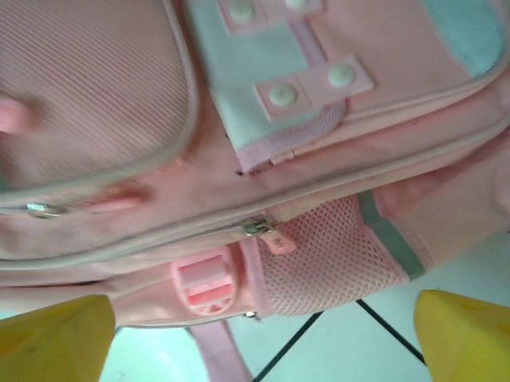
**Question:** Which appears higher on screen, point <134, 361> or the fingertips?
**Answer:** The fingertips

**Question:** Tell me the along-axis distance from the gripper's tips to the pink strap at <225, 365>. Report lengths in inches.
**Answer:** Approx. 2.9 in

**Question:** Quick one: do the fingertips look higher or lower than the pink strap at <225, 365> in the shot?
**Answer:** Higher

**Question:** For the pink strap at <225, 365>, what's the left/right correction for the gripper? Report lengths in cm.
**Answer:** 2.3 cm left

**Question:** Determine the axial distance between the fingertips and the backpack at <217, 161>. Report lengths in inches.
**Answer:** Approx. 3.2 in

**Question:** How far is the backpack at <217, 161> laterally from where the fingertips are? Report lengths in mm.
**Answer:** 21 mm left

